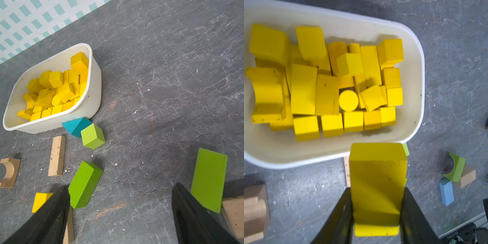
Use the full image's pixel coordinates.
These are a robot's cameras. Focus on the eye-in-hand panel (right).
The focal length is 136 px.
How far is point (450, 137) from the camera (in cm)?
34.9
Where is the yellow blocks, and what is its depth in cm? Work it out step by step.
Pixel: (326, 84)
Edges: (327, 74), (327, 114)
Size in the image = 114 - 74 = 40 px
Physical size ≈ 5.4 cm
Distance from the camera = focal length × physical size / size in the image = 136 × 5.4 / 40 = 18.4 cm
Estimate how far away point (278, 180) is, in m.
0.210
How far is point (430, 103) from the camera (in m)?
0.310
